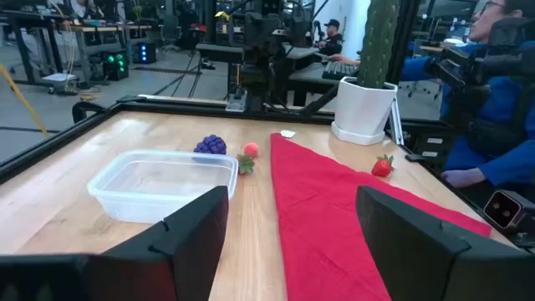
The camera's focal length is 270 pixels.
Prompt: To bring the purple fruit at (212, 145) and the gripper together by moving only the gripper, which way should it go in the camera view: right or left?
Response: Left.

Prompt: Between the small red strawberry at (383, 168) and the purple fruit at (212, 145), which would min() with key set to pixel x return, the purple fruit at (212, 145) or the small red strawberry at (383, 168)?
Response: The purple fruit.

Prompt: If the small red strawberry at (383, 168) had to be moved to sit on the centre marker, should it go left or right?
Response: Left.

